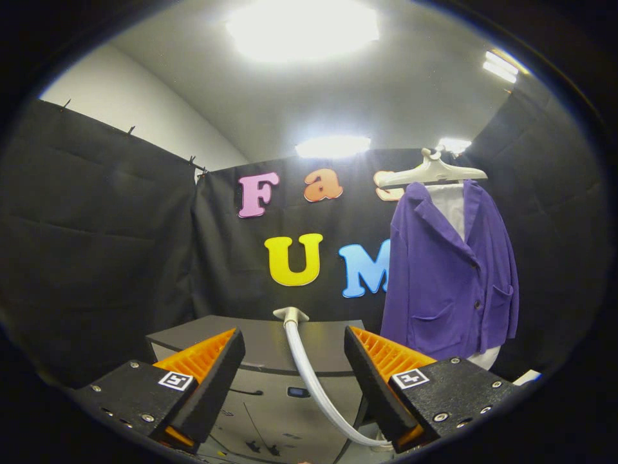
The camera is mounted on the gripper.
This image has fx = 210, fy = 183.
Operator: I need the actual distance from the small handle at (245, 391) to the grey cabinet at (261, 348), not the on-screen one. Use meters. Leave out the unit.
Robot: 0.134
Operator: Relative to the camera, is the small handle at (245, 391) nearer than the purple jacket at (451, 270)? Reply YES or NO.
Robot: YES
Operator: Please report the distance between the lens and the spot at pixel (445, 142). Use meters. Leave out the unit.
Robot: 2.794
Operator: Work out how far the spot at pixel (327, 363) is from the purple jacket at (451, 270). Use meters. Leave out the unit.
Robot: 0.388
Operator: nearer the camera? the grey cabinet at (261, 348) or the spot at pixel (195, 247)
Robot: grey cabinet at (261, 348)
Operator: What is the depth value of the spot at pixel (327, 363)? Use meters. Leave out the unit.
Robot: 0.316
Operator: Given the spot at pixel (272, 243) and the spot at pixel (271, 355), return the one farther from the camera.
Robot: spot at pixel (272, 243)
Operator: Does the spot at pixel (181, 264) sit beyond the 1.4 meters mark from the camera? Reply YES or NO.
Robot: NO
